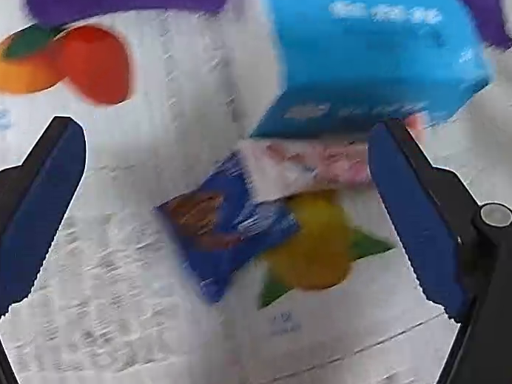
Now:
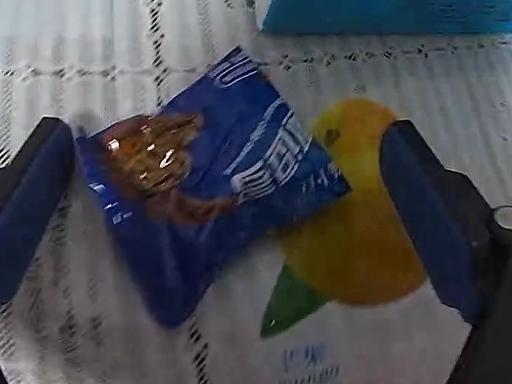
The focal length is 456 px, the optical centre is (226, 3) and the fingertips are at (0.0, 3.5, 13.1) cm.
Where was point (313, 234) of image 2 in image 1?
[283, 253]
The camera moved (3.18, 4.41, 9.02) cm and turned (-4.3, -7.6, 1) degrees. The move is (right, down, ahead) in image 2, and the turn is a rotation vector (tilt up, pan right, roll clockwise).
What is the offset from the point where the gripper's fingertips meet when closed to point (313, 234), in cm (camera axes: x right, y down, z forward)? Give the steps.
Match in image 1: (283, 253)
Lens distortion: large, but it has little effect on this depth
With the camera's turn undone = (283, 253) rotated by (4.3, 7.6, -1) degrees = (347, 214)
Shift in x = 347 − 313 = 34 px
Pixels from centre = 347 − 226 = 121 px
Depth = (focal length × move right − pixels from centre × move ahead) ÷ shift = (456 × 3.18 − 121 × 9.02) ÷ 34 = (1450.08 − 1091.42) ÷ 34 = 358.66 ÷ 34 = 10.5 cm
Right of the camera ≈ 2.3 cm
Down from the camera ≈ 5.9 cm
Offset = (right, down, depth) − fingertips = (2.3, 5.9, 10.5) − (0.0, 3.5, 13.1) = (2.3, 2.4, -2.6) cm
Between the fingers? maybe
